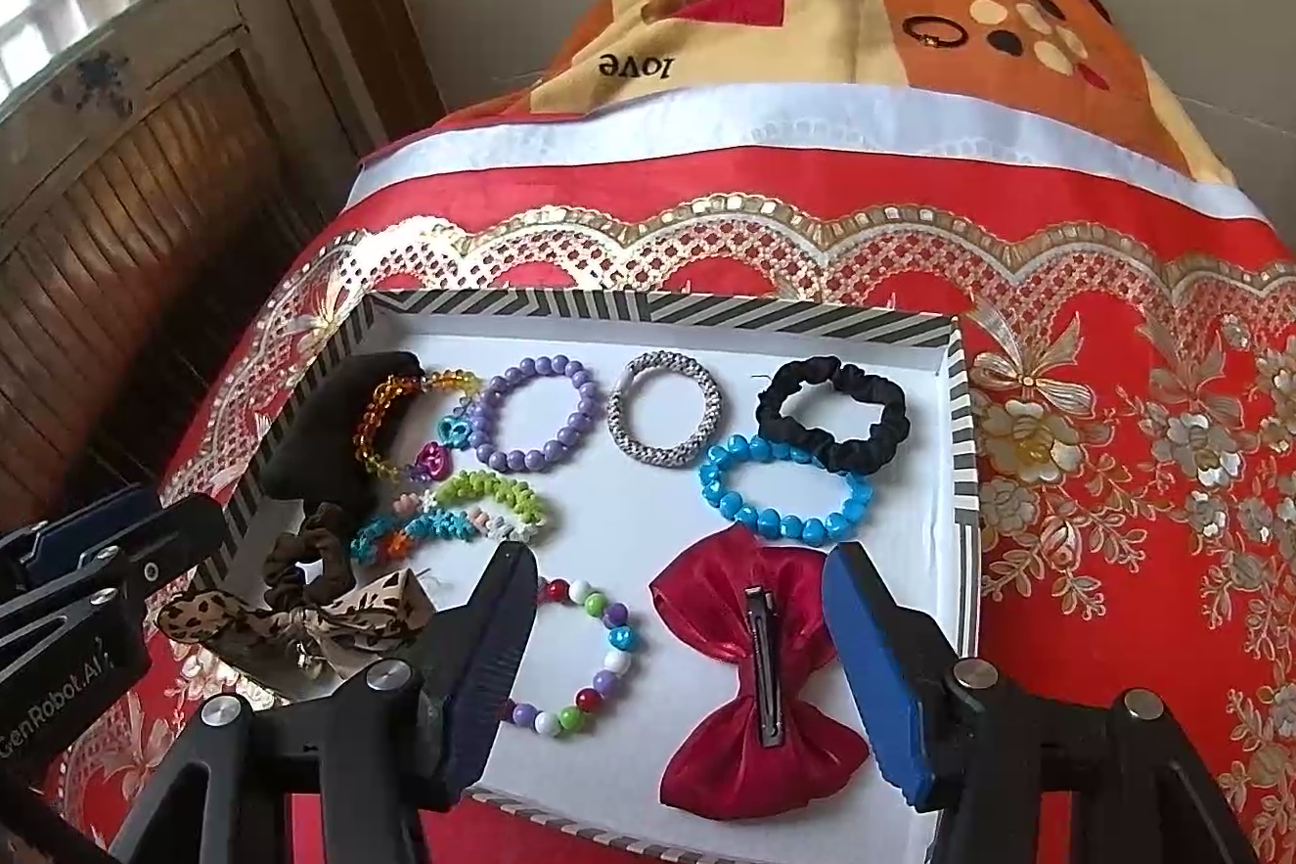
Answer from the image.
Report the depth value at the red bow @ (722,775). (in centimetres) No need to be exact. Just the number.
17
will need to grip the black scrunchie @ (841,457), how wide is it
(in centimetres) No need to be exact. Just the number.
6
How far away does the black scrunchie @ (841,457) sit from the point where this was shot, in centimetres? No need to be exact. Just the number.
24
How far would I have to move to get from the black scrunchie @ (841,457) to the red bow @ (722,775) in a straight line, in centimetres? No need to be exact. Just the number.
13
